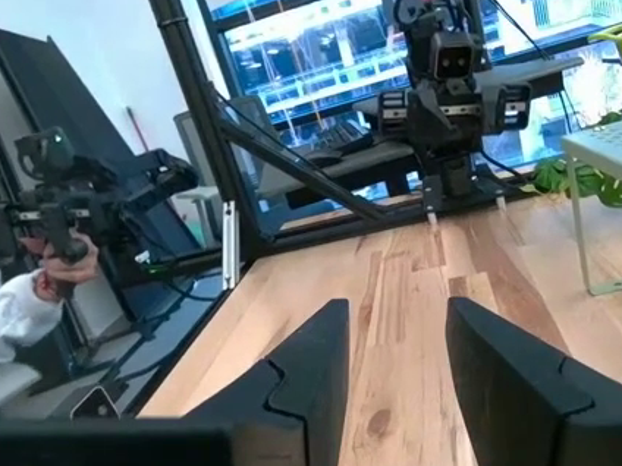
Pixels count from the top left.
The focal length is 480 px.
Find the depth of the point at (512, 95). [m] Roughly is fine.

approx. 0.55m

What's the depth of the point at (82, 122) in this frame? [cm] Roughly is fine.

approx. 315cm

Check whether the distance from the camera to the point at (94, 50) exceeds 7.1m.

no

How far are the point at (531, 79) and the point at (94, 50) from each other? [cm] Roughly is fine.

approx. 314cm

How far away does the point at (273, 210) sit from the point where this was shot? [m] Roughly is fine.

approx. 1.09m

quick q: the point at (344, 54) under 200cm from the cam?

no

